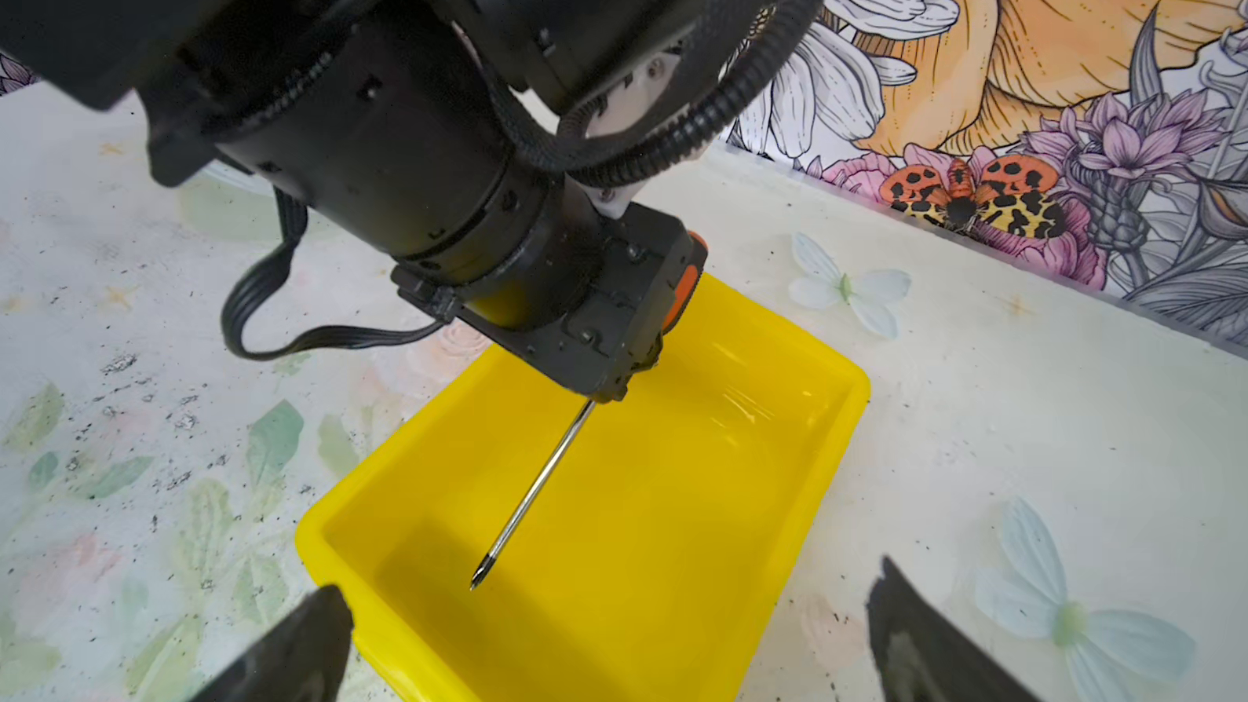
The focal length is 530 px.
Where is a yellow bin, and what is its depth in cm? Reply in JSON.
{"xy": [596, 652], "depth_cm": 26.6}
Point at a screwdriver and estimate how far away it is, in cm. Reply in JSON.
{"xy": [491, 557], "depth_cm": 27.8}
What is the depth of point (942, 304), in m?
0.443
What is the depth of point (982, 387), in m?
0.393
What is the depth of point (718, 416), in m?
0.353
